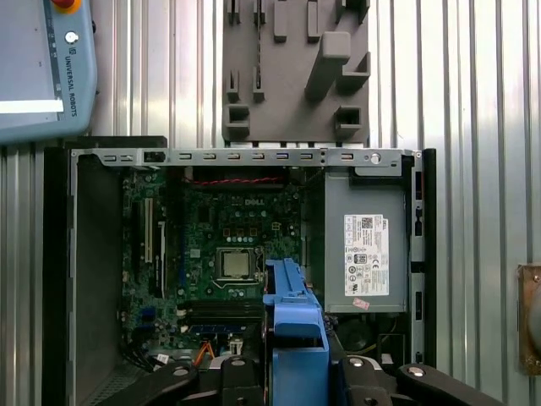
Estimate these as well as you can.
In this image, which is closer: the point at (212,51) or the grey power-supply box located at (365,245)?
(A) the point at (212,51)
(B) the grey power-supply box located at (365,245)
B

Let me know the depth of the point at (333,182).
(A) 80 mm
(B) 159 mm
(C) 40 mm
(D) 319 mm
D

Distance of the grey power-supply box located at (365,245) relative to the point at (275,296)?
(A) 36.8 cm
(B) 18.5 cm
B

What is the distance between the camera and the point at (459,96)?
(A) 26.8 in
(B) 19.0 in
B

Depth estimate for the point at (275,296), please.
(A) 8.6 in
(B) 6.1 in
B

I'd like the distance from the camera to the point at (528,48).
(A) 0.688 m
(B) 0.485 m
B

